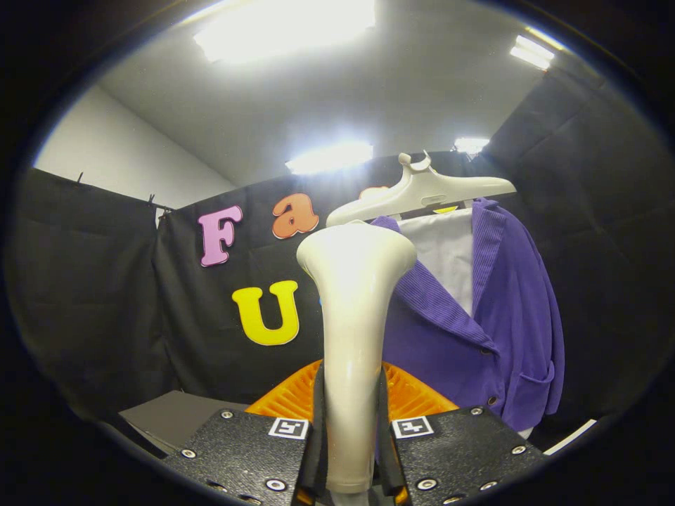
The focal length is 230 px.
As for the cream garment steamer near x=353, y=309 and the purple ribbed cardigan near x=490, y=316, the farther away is the purple ribbed cardigan.
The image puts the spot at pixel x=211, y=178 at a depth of 268.7 cm.
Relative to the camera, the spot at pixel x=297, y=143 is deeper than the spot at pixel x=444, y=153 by 143.9 cm.
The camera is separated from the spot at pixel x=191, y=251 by 102.2 cm.
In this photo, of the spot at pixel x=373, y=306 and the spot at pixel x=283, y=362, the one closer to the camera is the spot at pixel x=373, y=306.
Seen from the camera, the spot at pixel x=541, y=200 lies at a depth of 60.7 cm.
